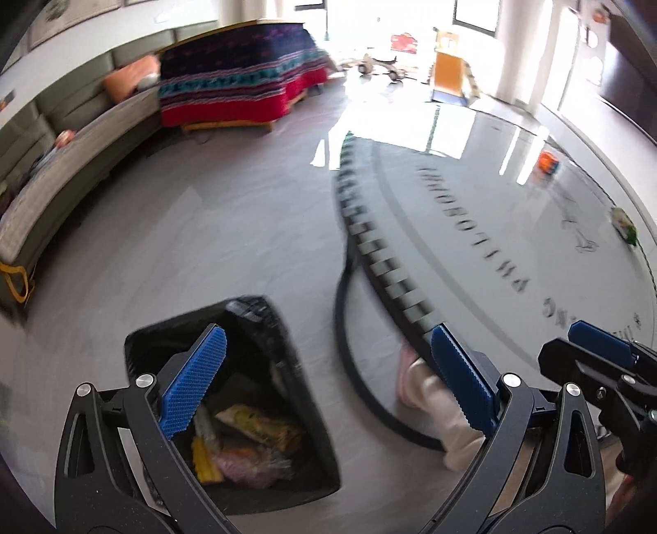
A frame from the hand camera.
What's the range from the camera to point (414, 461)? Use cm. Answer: Roughly 41.4 cm.
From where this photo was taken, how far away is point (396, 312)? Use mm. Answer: Looks like 191 mm.
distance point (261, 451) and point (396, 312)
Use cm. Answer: They're about 39.4 cm apart.
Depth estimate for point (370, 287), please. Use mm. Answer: Roughly 212 mm from the viewpoint.
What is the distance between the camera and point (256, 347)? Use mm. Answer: It's roughly 416 mm from the lens.
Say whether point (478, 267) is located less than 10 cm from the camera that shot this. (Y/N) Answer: N
